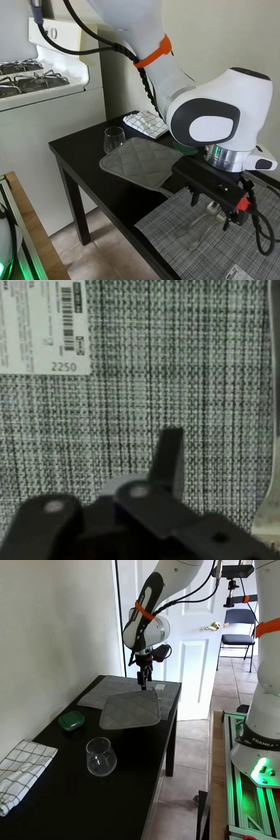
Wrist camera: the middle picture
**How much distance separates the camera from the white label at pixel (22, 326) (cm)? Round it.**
23 cm from the camera.

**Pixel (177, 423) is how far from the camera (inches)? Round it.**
9 in or so.

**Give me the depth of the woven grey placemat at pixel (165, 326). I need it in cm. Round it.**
It's roughly 22 cm from the lens.

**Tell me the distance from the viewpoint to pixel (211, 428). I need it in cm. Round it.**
It's about 23 cm away.

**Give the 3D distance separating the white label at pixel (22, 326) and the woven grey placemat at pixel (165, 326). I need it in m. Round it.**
roughly 0.07 m

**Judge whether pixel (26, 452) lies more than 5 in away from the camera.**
yep

